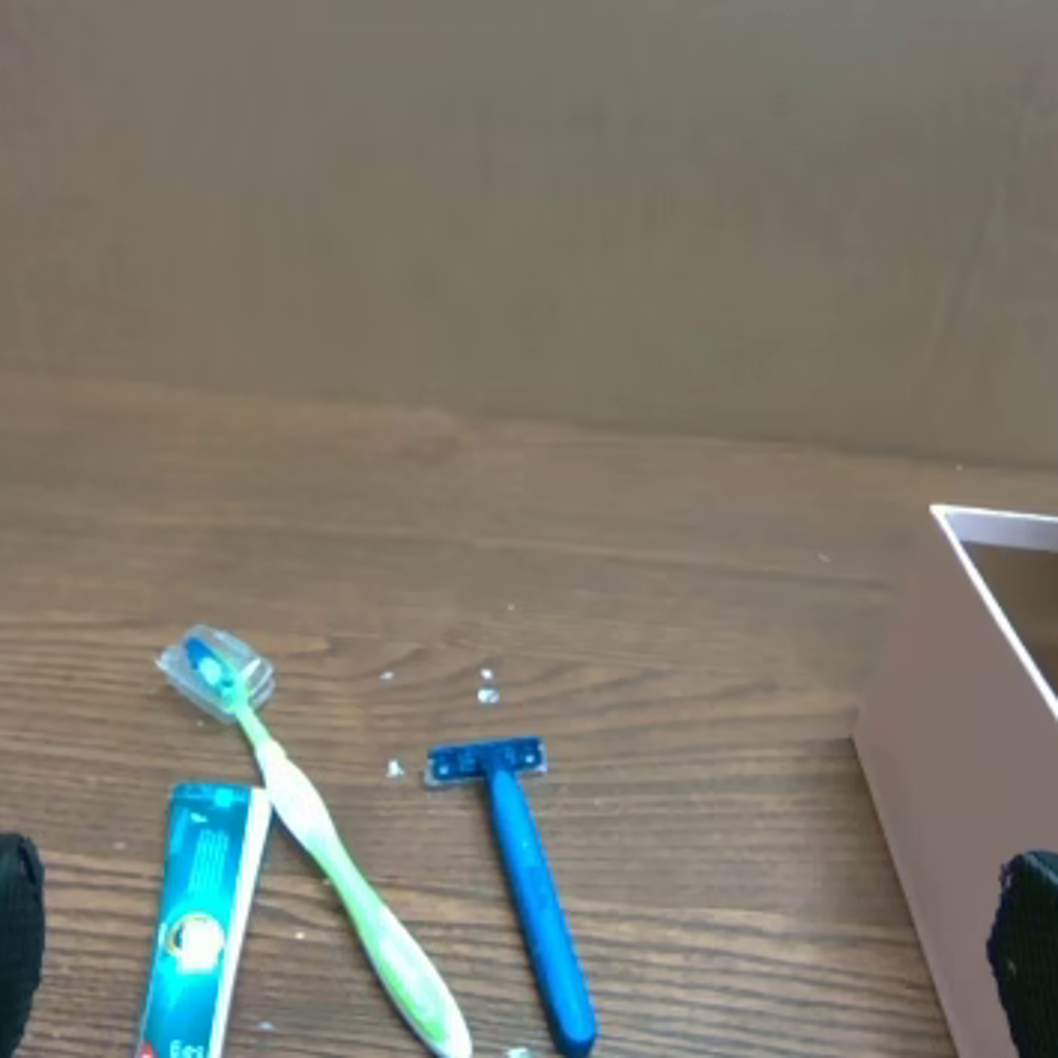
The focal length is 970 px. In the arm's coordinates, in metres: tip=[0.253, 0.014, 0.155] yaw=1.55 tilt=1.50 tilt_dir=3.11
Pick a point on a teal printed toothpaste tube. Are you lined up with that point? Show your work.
Teal printed toothpaste tube: at (219, 811)
Spot straight below the gripper: below the picture
Gap right in the picture ≈ -0.080 m
Gap up in the picture ≈ 0.154 m
Picture right, in the arm's axes = (cos(yaw), sin(yaw)) = (cos(1.55), sin(1.55)) = (0.021, 1.000)
Picture up, in the arm's axes = (-sin(yaw), cos(yaw)) = (-1.000, 0.021)
Move = gap right * picture right + gap up * picture up = -0.080 * (0.021, 1.000) + 0.154 * (-1.000, 0.021) = (-0.156, -0.077) m
Target = tip + move = (0.253, 0.014) + (-0.156, -0.077) = (0.097, -0.063) m
Length of the move = sqrt((-0.156)^2 + (-0.077)^2) = 0.174 m
Lined up (within 0.02 m)? 0.174 >= 0.02, so no
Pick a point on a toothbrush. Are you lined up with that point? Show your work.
Toothbrush: at (207, 676)
Spot straight below the gripper: below the picture
Gap right in the picture ≈ -0.099 m
Gap up in the picture ≈ 0.209 m
Picture right, in the arm's axes = (cos(yaw), sin(yaw)) = (cos(1.55), sin(1.55)) = (0.021, 1.000)
Picture up, in the arm's axes = (-sin(yaw), cos(yaw)) = (-1.000, 0.021)
Move = gap right * picture right + gap up * picture up = -0.099 * (0.021, 1.000) + 0.209 * (-1.000, 0.021) = (-0.211, -0.095) m
Target = tip + move = (0.253, 0.014) + (-0.211, -0.095) = (0.042, -0.081) m
Length of the move = sqrt((-0.211)^2 + (-0.095)^2) = 0.231 m
Lined up (within 0.02 m)? 0.231 >= 0.02, so no
